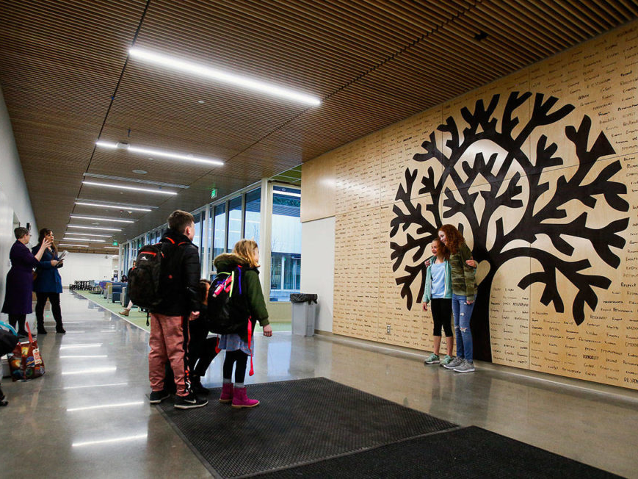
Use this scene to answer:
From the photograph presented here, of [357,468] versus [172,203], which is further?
[172,203]

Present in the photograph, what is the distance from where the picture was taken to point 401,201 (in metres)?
6.34

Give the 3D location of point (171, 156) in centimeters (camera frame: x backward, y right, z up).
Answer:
(-838, -289, 163)

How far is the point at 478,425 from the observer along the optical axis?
296cm

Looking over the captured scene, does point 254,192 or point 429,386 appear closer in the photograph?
point 429,386

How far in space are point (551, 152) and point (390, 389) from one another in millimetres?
2930

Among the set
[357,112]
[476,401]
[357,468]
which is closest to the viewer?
[357,468]

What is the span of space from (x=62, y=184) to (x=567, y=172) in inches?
449

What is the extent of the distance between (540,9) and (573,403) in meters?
3.39

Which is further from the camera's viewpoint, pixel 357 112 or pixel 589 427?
pixel 357 112

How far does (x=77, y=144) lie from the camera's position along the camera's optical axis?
7722 millimetres

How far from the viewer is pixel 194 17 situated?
157 inches

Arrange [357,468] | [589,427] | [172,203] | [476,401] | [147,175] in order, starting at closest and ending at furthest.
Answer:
[357,468], [589,427], [476,401], [147,175], [172,203]

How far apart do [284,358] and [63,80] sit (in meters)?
4.40

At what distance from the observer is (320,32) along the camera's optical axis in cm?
425

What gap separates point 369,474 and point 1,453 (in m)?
1.89

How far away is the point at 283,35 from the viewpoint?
14.1 feet

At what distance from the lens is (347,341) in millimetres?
7105

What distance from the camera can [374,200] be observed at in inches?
271

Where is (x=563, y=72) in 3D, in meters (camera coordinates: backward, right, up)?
(-4.58, 2.52, 1.73)

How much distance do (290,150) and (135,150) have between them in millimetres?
2951

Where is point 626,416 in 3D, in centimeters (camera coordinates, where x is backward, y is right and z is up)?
(-331, 228, -131)

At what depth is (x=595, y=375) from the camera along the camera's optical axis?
4050 millimetres
